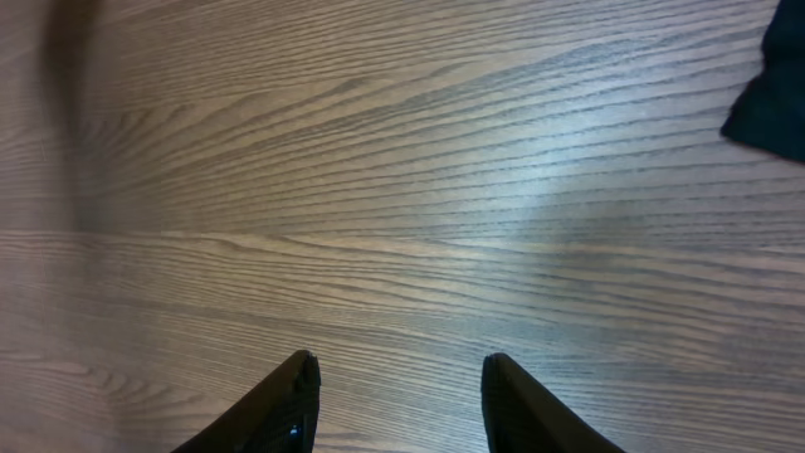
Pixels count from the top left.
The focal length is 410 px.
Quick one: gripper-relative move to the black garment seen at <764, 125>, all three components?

Right 18.7 cm / up 3.1 cm / forward 14.0 cm.

